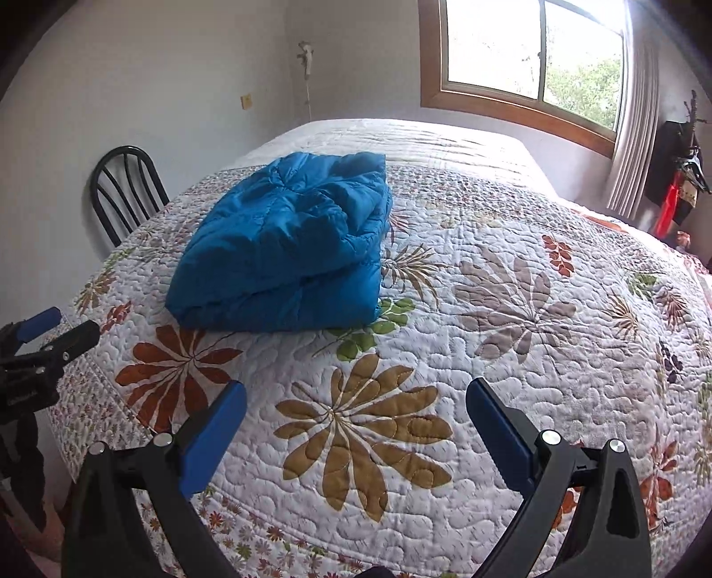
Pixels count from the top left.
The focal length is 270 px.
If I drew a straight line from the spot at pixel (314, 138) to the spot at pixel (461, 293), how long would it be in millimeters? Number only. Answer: 856
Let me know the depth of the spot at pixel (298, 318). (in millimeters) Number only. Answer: 253
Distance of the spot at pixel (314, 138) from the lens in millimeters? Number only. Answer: 852
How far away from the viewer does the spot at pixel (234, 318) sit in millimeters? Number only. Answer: 261
